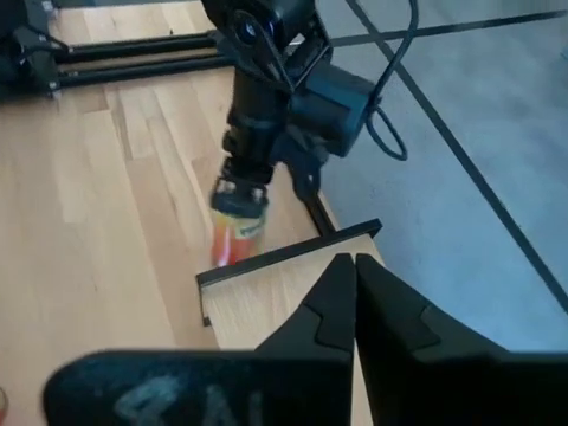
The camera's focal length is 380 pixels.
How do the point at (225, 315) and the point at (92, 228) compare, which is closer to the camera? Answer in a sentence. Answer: It looks like the point at (225, 315) is nearer.
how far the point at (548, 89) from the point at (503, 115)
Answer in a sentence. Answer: It's about 1.6 ft.
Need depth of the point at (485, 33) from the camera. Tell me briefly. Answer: Roughly 7.9 ft from the viewpoint.
